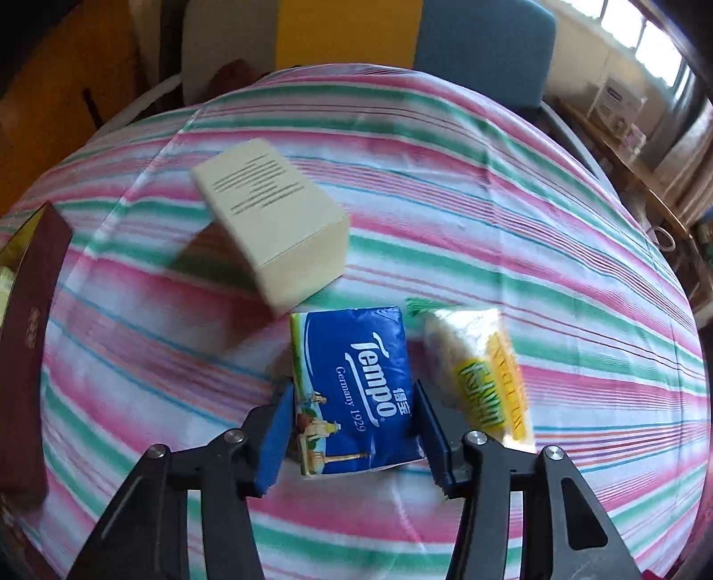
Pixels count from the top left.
Q1. i wonder if the blue Tempo tissue pack is wider than 0.02 meters
A1. yep

Q2. What's the range from the camera to the striped tablecloth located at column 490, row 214? In metres, please.
A2. Estimated at 0.176 meters.

Q3. How far off is the yellow-green snack bag from whoever took this picture? In metres, please.
A3. Around 0.104 meters.

Q4. What distance separates the cream carton from the camera? In metres, please.
A4. Around 0.104 meters.

